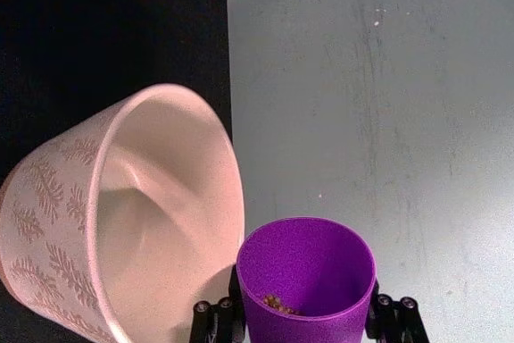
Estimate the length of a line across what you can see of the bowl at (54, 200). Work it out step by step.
True size ≈ 11.8 cm
Opposite edges: (69, 329), (190, 91)
Apparent size = √((190 - 69)² + (329 - 91)²) = 267 px
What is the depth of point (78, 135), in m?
0.147
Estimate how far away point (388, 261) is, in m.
0.628
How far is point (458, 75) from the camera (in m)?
0.633
